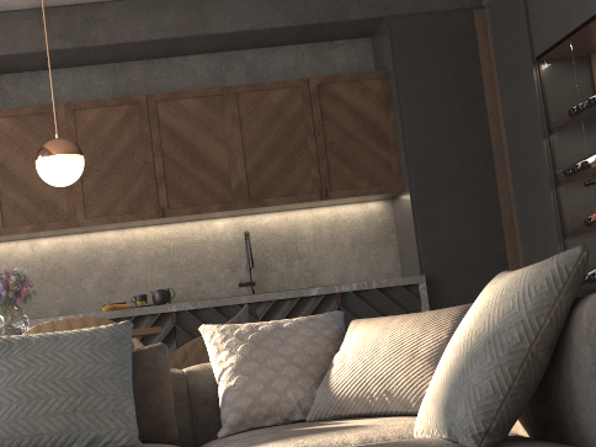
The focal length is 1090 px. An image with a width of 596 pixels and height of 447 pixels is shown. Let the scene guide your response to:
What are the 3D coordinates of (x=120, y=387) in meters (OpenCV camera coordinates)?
(-0.56, 0.52, 3.40)

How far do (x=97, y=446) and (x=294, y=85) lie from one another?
4688 millimetres

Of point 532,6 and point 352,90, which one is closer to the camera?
point 532,6

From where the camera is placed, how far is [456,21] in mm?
7702

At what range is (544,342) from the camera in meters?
2.39

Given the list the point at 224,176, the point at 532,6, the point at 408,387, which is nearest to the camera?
the point at 408,387

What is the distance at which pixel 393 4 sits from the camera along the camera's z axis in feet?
25.2

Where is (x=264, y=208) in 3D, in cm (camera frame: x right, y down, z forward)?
(-24, -10, 760)

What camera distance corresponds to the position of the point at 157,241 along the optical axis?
7.71m

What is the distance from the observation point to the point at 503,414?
2.34 meters

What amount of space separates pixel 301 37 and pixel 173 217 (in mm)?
1615

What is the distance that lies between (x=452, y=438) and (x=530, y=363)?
255 millimetres

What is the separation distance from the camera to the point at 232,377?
11.7 ft

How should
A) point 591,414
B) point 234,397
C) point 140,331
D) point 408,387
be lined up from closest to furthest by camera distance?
point 591,414, point 408,387, point 234,397, point 140,331

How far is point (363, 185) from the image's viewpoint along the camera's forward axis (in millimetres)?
7630

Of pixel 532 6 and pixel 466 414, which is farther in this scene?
pixel 532 6

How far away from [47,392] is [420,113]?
15.5 feet

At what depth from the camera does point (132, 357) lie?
11.8ft

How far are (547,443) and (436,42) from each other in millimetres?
5551

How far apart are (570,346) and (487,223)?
5.22m

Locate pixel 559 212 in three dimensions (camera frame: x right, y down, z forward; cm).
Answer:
(159, -6, 690)

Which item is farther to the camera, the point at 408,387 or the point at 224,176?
the point at 224,176

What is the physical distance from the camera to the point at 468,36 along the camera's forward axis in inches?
303
